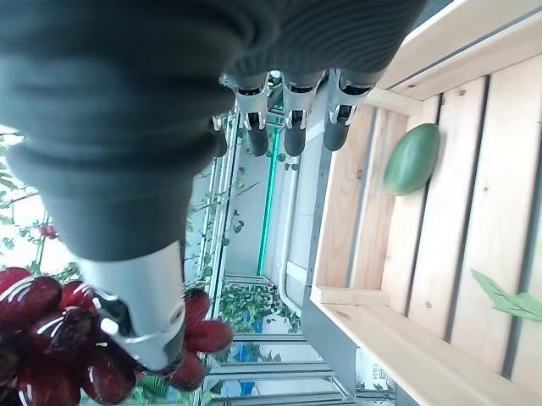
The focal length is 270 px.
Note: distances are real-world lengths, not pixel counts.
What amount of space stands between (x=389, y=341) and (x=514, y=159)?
25.0 cm

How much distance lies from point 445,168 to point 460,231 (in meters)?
0.09

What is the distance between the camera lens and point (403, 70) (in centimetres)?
35.7

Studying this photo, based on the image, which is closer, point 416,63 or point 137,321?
point 137,321

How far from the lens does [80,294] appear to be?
131 millimetres

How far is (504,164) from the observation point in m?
0.29

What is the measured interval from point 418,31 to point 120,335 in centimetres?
37.9

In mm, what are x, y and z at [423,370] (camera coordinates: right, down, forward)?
(174, 162, 280)

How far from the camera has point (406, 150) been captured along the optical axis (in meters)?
0.38

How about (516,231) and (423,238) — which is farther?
(423,238)

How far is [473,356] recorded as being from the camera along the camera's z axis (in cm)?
30.8

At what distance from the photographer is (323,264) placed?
0.45 metres

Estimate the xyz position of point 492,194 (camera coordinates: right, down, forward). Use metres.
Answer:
(0.267, -0.025, 0.305)

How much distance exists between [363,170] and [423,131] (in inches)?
3.86

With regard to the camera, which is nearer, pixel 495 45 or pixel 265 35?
pixel 265 35

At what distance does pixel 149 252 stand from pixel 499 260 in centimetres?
37.1

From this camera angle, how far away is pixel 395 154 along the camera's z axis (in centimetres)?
39.7

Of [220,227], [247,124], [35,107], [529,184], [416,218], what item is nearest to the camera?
[35,107]

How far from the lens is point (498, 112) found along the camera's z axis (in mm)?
305

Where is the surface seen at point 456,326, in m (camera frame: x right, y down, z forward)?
(0.246, 0.137, 0.332)

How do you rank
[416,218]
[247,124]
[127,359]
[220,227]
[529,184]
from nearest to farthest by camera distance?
[127,359] < [247,124] < [529,184] < [416,218] < [220,227]

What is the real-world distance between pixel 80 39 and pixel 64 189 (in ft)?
0.09

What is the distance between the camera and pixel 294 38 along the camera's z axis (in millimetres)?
73
